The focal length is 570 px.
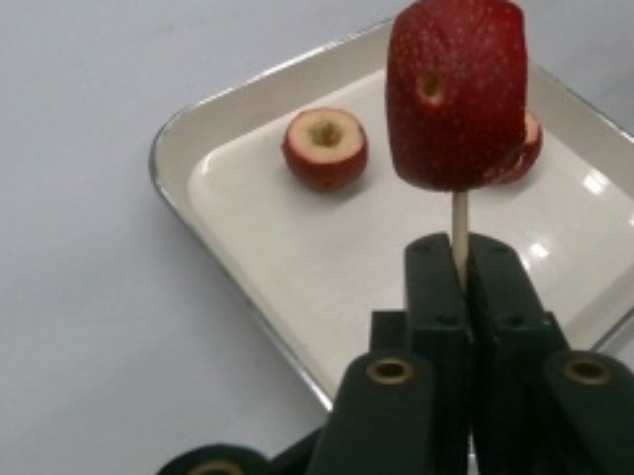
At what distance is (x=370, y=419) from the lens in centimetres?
6.2

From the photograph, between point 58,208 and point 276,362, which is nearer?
point 276,362

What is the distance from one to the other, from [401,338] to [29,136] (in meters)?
0.190

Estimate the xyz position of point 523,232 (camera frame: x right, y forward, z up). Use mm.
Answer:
(74, 194, 2)

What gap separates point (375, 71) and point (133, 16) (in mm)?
111

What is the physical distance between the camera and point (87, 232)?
0.654 ft

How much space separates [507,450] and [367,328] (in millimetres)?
101

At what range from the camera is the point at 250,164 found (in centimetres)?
21.2

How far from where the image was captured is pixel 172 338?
177 millimetres

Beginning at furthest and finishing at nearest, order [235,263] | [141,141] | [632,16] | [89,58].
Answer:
[632,16], [89,58], [141,141], [235,263]

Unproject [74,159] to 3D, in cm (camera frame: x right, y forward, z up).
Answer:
(-8.6, 21.8, 2.8)

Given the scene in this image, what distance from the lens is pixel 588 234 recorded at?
0.193 m

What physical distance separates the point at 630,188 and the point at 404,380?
17.6 centimetres

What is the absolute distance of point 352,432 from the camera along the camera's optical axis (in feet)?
0.197

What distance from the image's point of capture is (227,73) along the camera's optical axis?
0.244 metres

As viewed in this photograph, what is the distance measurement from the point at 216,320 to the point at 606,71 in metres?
0.207

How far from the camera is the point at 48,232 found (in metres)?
0.200

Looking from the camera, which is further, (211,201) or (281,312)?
(211,201)

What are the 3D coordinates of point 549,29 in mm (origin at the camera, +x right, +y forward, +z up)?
(114, 266, 103)

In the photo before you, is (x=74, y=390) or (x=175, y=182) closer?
(x=74, y=390)

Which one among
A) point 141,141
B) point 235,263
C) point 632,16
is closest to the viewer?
point 235,263

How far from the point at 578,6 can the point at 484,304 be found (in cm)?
26.0

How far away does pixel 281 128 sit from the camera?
22.3 centimetres
